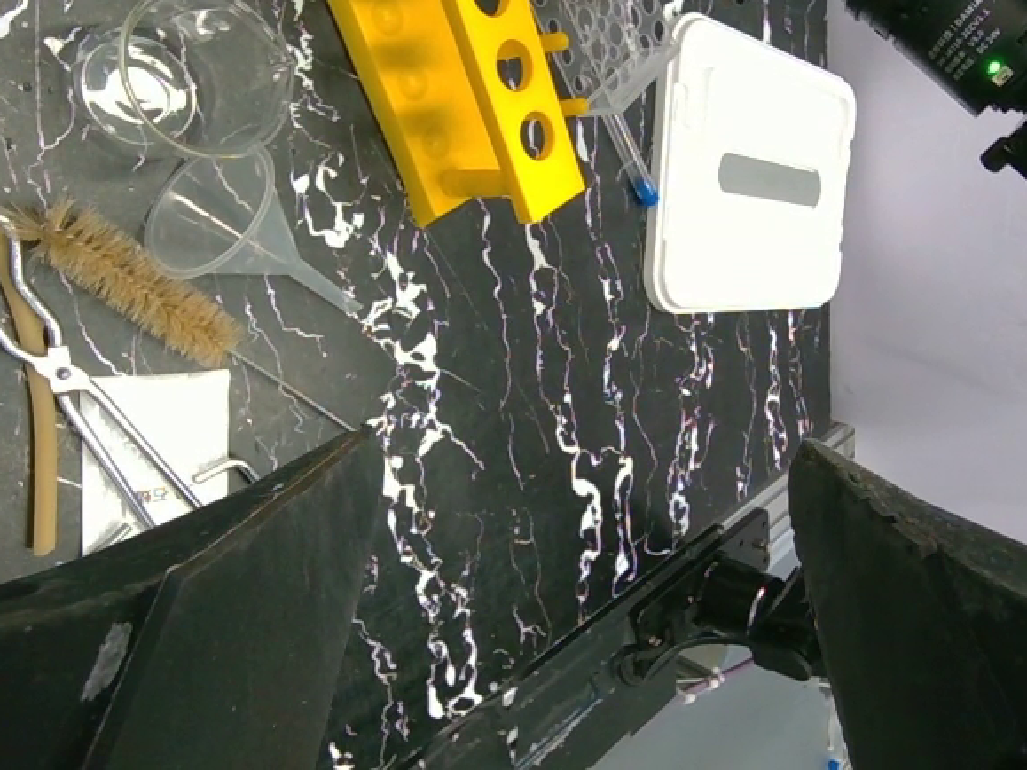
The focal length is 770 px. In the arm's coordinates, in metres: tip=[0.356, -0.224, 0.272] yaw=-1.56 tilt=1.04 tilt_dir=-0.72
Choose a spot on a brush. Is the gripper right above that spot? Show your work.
Brush: at (100, 259)
Spot straight below the gripper: (140, 323)
Gap right in the picture ≈ -0.013 m
Gap up in the picture ≈ 0.026 m
Picture right, in the arm's axes = (cos(yaw), sin(yaw)) = (cos(-1.56), sin(-1.56)) = (0.011, -1.000)
Picture up, in the arm's axes = (-sin(yaw), cos(yaw)) = (1.000, 0.011)
Move = gap right × picture right + gap up × picture up = -0.013 × (0.011, -1.000) + 0.026 × (1.000, 0.011) = (0.026, 0.013) m
New position = tip + move = (0.356, -0.224) + (0.026, 0.013) = (0.382, -0.211) m
Length of the move = √(0.026² + 0.013²) = 0.029 m
Lined up (within 0.02 m)? 0.029 ≥ 0.02, so no
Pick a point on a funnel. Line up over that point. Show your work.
Funnel: at (215, 224)
Spot straight below the gripper: (140, 323)
Gap right in the picture ≈ 0.038 m
Gap up in the picture ≈ 0.039 m
Picture right, in the arm's axes = (cos(yaw), sin(yaw)) = (cos(-1.56), sin(-1.56)) = (0.011, -1.000)
Picture up, in the arm's axes = (-sin(yaw), cos(yaw)) = (1.000, 0.011)
Move = gap right × picture right + gap up × picture up = 0.038 × (0.011, -1.000) + 0.039 × (1.000, 0.011) = (0.039, -0.038) m
New position = tip + move = (0.356, -0.224) + (0.039, -0.038) = (0.395, -0.262) m
Length of the move = √(0.039² + (-0.038)²) = 0.054 m
Lined up already (within 0.02 m)? 0.054 ≥ 0.02, so no
